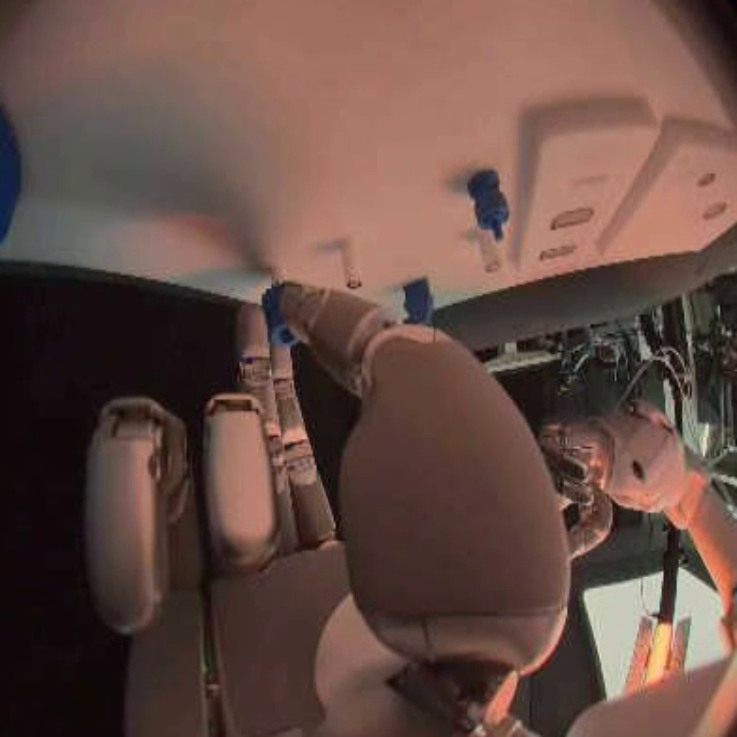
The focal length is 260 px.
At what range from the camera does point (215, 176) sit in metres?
0.063

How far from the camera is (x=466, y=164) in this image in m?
0.081

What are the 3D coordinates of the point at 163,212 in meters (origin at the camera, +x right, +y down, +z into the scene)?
(-0.068, -0.046, 0.064)

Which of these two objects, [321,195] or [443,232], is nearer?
[321,195]

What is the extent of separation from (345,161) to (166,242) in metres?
0.073

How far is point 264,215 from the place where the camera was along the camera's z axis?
87mm

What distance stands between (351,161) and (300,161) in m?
0.016

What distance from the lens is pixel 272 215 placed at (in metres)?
0.088

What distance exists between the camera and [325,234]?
108mm

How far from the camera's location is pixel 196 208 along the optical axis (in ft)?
0.231

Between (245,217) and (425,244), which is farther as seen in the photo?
(425,244)

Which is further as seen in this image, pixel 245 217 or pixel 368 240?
pixel 368 240

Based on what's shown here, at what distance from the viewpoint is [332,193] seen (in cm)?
8.6

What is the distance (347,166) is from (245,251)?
0.184 ft

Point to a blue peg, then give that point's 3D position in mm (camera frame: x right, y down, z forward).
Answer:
[491,198], at (49, -54, 89)

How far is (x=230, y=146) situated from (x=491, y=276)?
0.594 feet

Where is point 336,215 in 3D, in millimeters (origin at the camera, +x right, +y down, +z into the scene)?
(-12, -50, 98)

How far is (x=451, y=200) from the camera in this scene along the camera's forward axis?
0.329 feet
